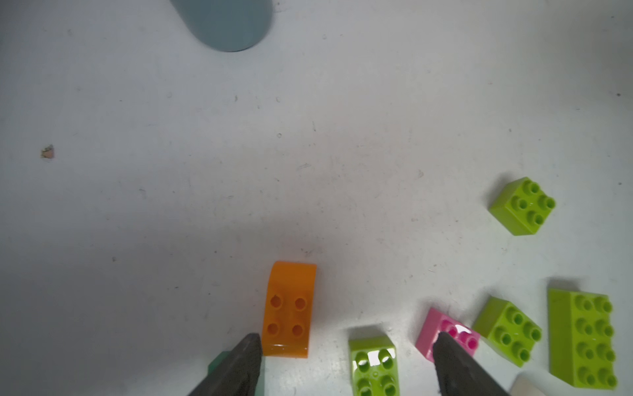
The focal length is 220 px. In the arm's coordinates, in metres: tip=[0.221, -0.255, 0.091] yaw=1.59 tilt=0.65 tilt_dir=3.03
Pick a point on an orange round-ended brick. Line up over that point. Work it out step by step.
Orange round-ended brick: pixel (290, 309)
Where the gripper would land: (327, 301)
Gap right in the picture ≈ -0.026 m
Gap up in the picture ≈ -0.002 m
Picture right, in the arm's axes = (cos(yaw), sin(yaw)) = (cos(1.59), sin(1.59)) = (-0.019, 1.000)
Picture up, in the arm's axes = (-sin(yaw), cos(yaw)) = (-1.000, -0.019)
Move = gap right · picture right + gap up · picture up = -0.026 · (-0.019, 1.000) + (-0.002) · (-1.000, -0.019) = (0.002, -0.026) m
Target = tip + move = (0.221, -0.255) + (0.002, -0.026) = (0.223, -0.281) m
Distance to move = √(0.002² + (-0.026)²) = 0.026 m
Lined up to begin with (within 0.02 m)? 0.026 ≥ 0.02, so no
